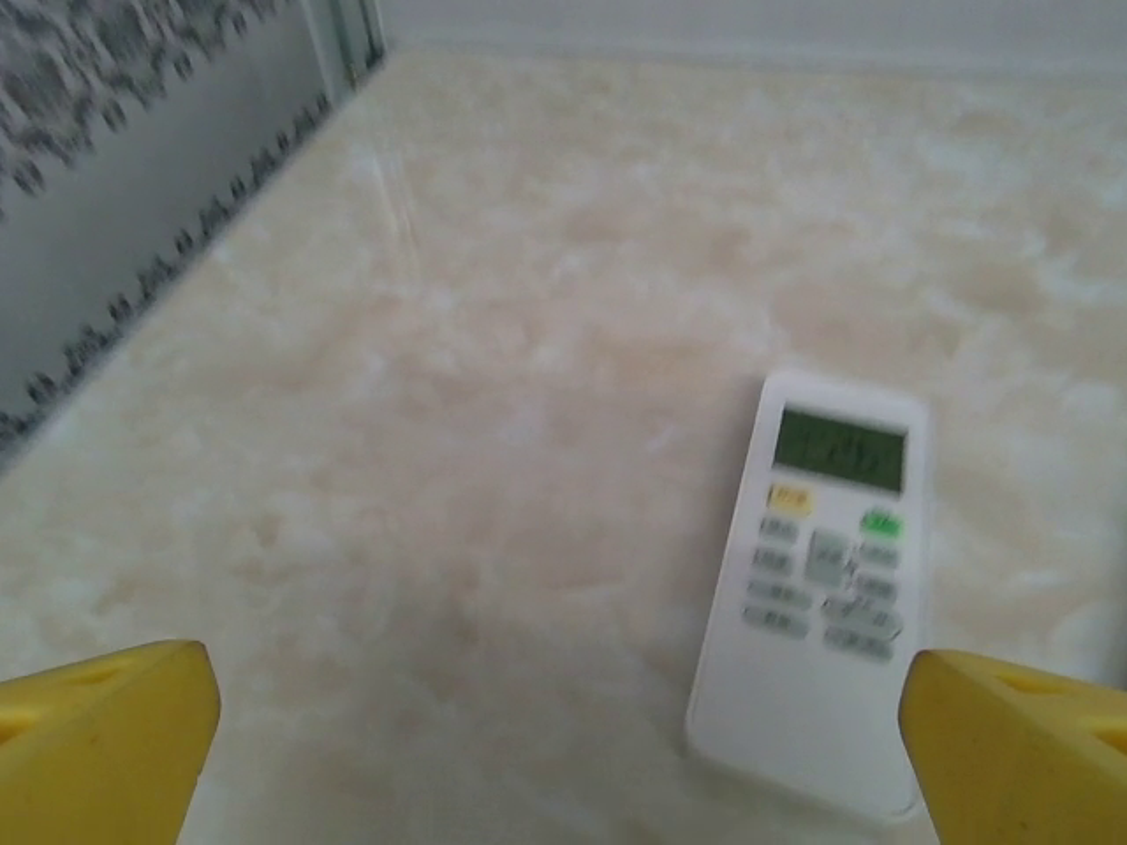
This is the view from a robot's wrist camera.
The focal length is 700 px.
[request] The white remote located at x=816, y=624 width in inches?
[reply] 2.1 in
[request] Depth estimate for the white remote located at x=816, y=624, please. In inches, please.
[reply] 7.0 in
